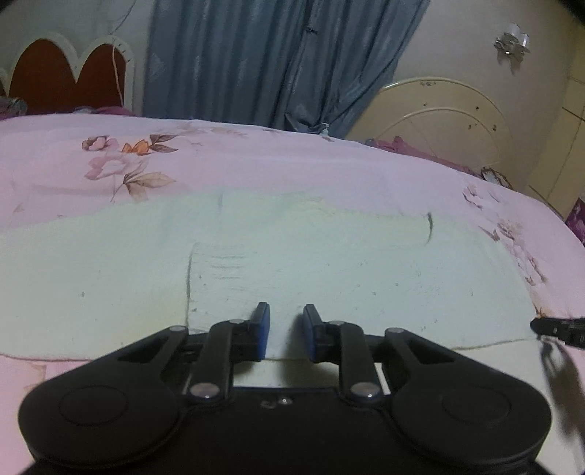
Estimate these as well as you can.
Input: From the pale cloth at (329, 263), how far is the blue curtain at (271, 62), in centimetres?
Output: 134.6 centimetres
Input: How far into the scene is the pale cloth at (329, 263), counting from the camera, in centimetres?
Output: It's roughly 20.0 centimetres from the lens.
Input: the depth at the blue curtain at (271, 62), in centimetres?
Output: Looks like 114.7 centimetres.
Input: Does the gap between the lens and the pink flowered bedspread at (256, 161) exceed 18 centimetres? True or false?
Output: true
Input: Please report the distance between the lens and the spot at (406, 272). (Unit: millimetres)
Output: 211 millimetres or so.
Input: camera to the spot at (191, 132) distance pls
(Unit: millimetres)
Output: 332 millimetres from the camera.
